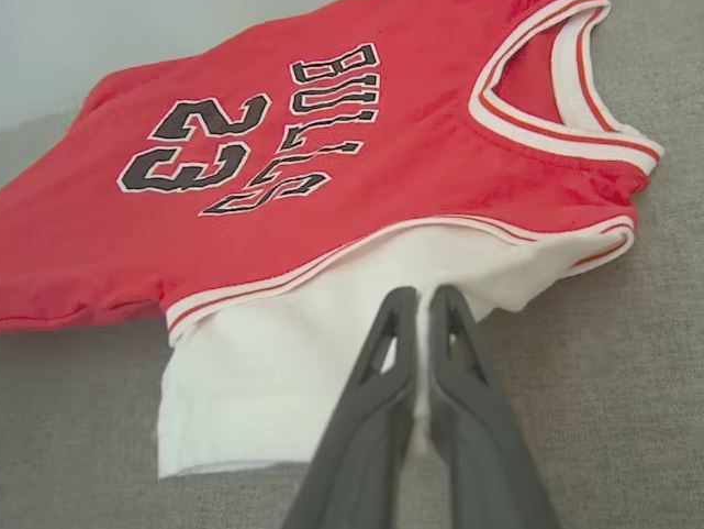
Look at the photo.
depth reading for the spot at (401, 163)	0.27 m.
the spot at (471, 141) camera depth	0.26 m.
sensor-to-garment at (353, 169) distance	0.28 m.
